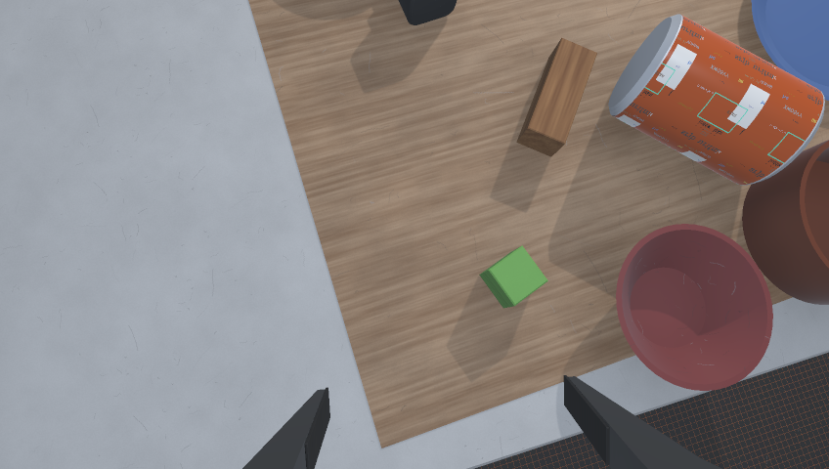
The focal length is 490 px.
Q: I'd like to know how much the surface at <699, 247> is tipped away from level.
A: 54°.
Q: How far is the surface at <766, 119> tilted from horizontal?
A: 29°.
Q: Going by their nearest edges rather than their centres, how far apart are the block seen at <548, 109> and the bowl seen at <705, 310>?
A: 80 mm.
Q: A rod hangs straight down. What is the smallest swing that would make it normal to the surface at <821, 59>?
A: 0°.
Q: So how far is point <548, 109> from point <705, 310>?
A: 176 mm.
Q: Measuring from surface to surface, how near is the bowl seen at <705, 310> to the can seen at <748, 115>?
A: 45 mm.
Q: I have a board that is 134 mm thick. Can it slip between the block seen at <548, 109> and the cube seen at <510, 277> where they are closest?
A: No.
